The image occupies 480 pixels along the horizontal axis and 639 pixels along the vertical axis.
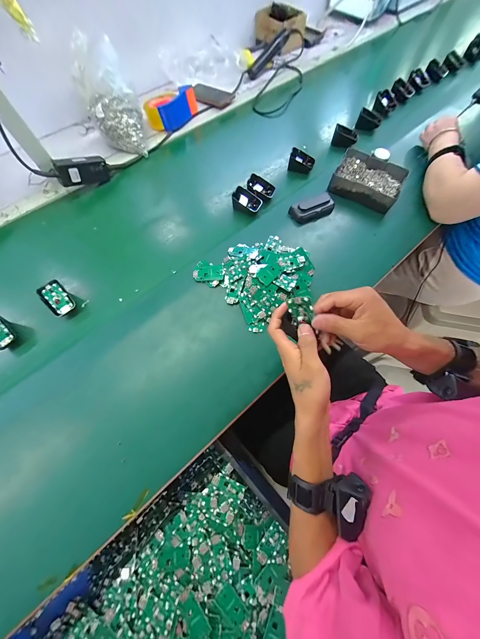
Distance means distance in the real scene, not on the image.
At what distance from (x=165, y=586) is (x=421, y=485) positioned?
1.510ft

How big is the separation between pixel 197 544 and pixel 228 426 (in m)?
0.226

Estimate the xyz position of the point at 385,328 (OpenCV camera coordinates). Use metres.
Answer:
(0.178, 0.011, 0.281)

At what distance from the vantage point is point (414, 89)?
77.8cm

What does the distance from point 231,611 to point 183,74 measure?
137.3 cm

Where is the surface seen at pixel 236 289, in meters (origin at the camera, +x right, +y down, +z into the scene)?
(-0.008, -0.061, 0.467)

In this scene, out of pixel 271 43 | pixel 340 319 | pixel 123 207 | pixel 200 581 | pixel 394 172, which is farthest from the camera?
pixel 271 43

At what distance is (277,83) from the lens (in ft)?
2.842

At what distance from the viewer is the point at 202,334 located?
448mm

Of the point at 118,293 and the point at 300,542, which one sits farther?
the point at 118,293

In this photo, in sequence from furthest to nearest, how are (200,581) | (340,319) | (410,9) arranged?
(410,9) > (200,581) > (340,319)

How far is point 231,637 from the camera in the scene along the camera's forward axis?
36.7cm

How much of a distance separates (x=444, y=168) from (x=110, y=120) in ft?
2.746

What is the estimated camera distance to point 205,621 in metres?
0.367

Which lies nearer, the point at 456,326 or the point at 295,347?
the point at 295,347

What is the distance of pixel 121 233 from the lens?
74.0cm

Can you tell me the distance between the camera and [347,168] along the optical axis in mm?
601

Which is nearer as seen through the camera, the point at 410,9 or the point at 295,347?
the point at 295,347

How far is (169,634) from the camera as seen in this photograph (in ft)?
1.216

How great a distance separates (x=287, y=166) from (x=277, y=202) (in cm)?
14.6

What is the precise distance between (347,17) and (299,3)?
0.446 metres

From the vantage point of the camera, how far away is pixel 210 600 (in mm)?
379

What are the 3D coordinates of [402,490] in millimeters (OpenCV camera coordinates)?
(156, 165, 221)
